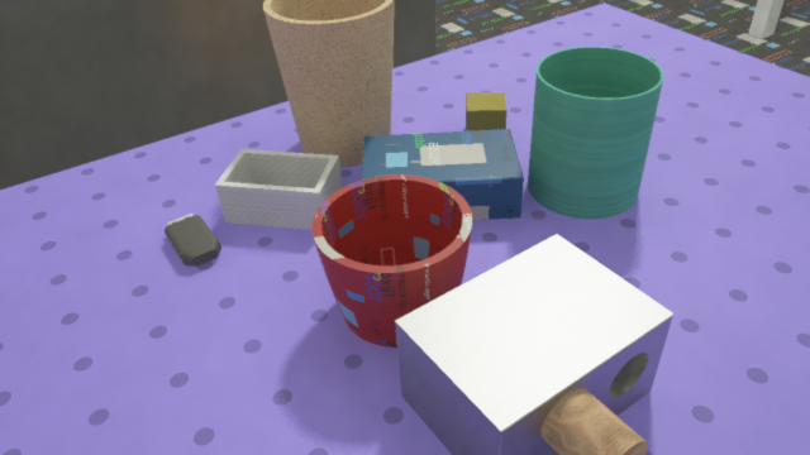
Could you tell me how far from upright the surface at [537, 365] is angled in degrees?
90°
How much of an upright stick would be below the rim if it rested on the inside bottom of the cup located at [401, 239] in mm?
57 millimeters
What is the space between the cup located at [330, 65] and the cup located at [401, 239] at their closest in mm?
105 millimeters
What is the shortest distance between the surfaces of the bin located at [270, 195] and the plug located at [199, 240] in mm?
13 millimeters
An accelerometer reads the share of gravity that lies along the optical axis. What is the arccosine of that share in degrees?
52°
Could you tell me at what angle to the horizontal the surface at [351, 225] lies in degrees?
82°
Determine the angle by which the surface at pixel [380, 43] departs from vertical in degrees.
5°
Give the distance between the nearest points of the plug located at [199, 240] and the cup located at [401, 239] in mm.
87 millimeters
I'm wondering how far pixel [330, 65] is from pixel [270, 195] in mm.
95 millimeters
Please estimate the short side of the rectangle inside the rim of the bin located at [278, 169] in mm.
36 millimeters
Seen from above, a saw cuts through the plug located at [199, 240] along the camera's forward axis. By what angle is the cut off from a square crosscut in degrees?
56°
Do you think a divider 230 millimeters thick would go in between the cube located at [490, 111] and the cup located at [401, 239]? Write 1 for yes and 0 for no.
0
